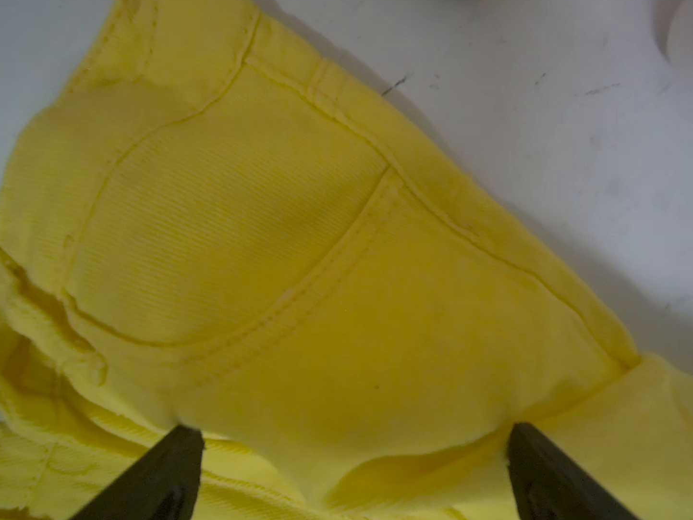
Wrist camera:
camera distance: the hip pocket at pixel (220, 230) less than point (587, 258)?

Yes

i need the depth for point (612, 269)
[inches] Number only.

5.3

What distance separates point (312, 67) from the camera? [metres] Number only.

0.108

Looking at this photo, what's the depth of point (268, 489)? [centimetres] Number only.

12.6

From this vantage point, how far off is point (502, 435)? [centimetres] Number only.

9.9

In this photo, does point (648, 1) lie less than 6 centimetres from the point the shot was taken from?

No

